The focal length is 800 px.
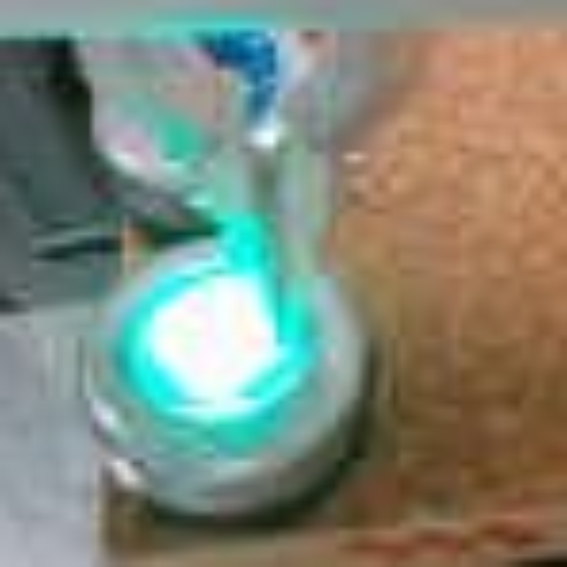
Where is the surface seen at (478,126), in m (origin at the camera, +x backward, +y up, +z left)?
(-0.245, 0.048, -0.059)

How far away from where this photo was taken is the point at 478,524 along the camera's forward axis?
0.609 feet

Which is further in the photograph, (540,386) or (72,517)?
(72,517)

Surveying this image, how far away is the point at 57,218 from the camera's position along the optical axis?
5.938 feet

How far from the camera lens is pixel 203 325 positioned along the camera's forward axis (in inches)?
7.25

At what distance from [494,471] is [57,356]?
63.3cm

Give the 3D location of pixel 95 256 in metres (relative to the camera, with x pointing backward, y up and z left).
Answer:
(-1.904, 0.063, 0.440)

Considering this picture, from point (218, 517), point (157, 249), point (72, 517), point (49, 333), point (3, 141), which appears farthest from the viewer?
point (3, 141)

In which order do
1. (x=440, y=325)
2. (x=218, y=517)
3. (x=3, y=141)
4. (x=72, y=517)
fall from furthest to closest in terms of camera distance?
(x=3, y=141) > (x=72, y=517) > (x=440, y=325) > (x=218, y=517)

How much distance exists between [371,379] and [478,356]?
0.03m

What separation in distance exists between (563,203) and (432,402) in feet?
0.23

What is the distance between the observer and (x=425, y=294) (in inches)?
8.53

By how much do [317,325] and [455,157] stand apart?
85mm

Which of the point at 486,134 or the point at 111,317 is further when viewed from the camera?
the point at 486,134

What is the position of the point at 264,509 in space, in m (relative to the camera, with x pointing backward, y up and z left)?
(-0.182, -0.051, 0.004)

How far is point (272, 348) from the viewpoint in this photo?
18.0 cm

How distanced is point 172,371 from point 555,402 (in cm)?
9.1

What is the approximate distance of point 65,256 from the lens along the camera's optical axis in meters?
1.92

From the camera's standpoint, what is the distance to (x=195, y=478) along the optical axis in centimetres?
17.2

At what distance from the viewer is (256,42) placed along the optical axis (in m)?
0.22

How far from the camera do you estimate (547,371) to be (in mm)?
198

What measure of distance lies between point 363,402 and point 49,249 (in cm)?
179.5

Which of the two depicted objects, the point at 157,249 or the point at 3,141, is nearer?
the point at 157,249
